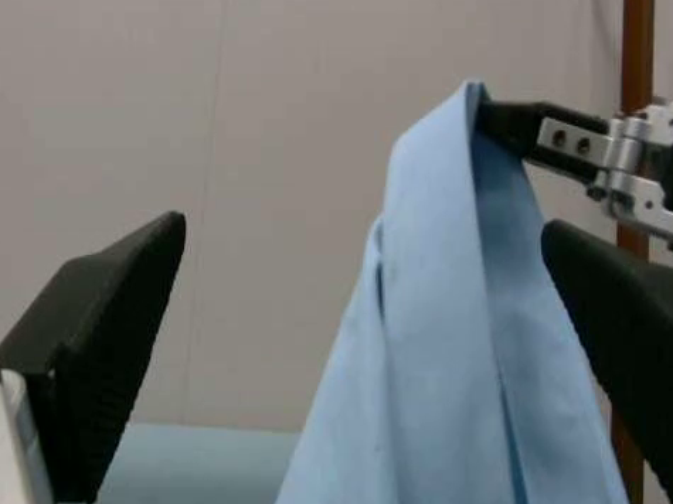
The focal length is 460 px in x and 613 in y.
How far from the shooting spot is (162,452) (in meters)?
0.640

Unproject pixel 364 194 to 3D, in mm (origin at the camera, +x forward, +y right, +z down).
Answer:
(764, 47, -72)

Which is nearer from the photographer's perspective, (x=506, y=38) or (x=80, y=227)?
(x=80, y=227)

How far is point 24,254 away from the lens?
0.602 metres

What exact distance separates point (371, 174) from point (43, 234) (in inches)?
19.36

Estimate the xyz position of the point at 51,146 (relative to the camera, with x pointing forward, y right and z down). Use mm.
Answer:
(617, -394, -109)

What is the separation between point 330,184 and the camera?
74.5 cm

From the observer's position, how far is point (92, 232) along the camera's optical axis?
63.1 centimetres

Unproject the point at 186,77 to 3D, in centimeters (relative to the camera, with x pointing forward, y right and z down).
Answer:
(67.8, -22.6, -19.7)

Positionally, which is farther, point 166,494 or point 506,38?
point 506,38

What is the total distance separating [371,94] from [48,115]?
488mm

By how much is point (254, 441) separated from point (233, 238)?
0.228m

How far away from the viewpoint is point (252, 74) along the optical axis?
0.711m

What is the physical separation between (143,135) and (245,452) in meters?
0.379

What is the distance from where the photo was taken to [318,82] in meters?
0.745

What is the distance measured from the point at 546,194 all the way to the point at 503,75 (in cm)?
19.1

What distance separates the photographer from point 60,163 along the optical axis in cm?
62.0

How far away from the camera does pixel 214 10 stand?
0.695 meters

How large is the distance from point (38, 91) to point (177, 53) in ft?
0.630

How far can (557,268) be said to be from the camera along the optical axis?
12.5 cm

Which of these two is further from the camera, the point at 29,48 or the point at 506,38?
the point at 506,38
